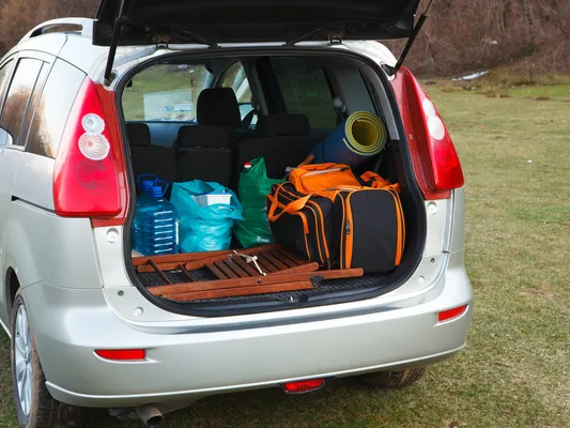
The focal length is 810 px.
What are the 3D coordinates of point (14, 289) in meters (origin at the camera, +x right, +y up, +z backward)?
(-1.13, -0.31, -3.39)

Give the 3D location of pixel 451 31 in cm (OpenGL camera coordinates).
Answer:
(778, 850, -3810)

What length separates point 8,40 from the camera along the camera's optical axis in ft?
226

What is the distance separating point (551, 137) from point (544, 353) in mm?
10219

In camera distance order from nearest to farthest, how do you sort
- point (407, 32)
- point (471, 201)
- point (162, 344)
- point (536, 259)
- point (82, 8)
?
point (162, 344) → point (407, 32) → point (536, 259) → point (471, 201) → point (82, 8)

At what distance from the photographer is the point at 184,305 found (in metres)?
2.93

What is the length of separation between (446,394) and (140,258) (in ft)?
5.07

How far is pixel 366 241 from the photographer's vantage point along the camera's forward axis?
338 centimetres

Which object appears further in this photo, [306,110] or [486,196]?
[486,196]

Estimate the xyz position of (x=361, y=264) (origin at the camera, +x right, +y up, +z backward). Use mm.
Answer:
(321, -212, -3401)

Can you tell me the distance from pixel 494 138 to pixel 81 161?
12.1 metres

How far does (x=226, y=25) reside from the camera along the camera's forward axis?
3044mm

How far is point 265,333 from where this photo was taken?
284cm

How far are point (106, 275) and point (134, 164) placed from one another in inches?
65.1

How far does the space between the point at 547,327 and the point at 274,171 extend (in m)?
1.78

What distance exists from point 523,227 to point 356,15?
4.44 meters

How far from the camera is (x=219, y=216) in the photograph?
163 inches

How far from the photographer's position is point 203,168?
458 centimetres

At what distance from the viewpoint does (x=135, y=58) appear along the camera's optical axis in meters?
2.97

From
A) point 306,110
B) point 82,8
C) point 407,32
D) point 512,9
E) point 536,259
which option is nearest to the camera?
point 407,32

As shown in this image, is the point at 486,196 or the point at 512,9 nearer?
the point at 486,196

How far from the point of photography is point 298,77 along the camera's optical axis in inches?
202

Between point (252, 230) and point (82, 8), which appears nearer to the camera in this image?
point (252, 230)
